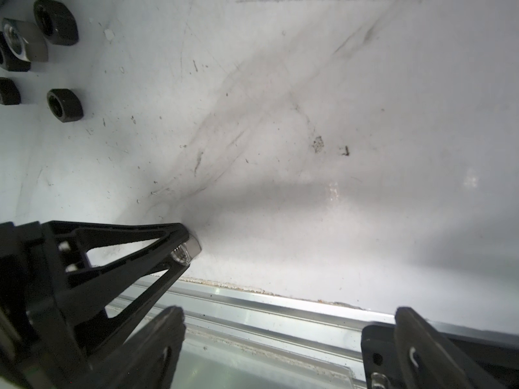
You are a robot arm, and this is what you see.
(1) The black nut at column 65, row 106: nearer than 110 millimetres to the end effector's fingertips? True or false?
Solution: False.
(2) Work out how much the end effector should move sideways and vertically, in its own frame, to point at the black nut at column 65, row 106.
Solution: 172 millimetres to the left, 71 millimetres up.
